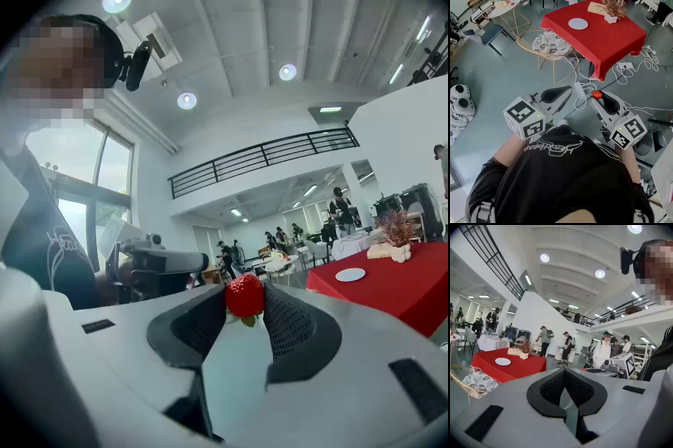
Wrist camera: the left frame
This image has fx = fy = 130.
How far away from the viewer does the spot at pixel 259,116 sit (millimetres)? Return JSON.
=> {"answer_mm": 3436}
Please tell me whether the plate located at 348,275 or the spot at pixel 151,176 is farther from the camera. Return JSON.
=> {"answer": "spot at pixel 151,176"}
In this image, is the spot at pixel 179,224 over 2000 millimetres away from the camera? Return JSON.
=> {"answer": true}
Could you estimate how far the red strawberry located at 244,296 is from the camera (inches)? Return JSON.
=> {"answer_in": 3.8}
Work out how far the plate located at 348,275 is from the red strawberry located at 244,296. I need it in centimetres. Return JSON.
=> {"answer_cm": 73.2}
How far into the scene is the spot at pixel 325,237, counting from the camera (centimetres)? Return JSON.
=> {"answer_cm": 378.6}
